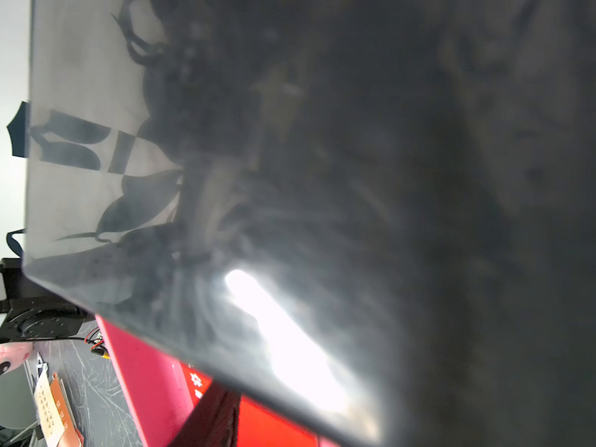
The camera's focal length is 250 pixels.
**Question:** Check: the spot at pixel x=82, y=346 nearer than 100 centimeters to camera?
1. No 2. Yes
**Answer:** 2.

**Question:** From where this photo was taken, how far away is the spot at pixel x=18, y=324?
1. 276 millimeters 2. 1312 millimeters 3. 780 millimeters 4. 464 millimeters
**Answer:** 1.

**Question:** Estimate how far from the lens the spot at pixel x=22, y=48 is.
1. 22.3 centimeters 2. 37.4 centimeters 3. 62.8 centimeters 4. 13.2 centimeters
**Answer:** 2.

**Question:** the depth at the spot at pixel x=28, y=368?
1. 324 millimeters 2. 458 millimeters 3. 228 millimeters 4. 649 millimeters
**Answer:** 4.

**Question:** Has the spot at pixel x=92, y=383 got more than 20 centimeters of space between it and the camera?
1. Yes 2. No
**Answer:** 1.

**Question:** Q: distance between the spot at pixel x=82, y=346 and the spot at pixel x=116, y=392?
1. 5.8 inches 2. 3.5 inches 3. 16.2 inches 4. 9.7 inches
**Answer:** 1.

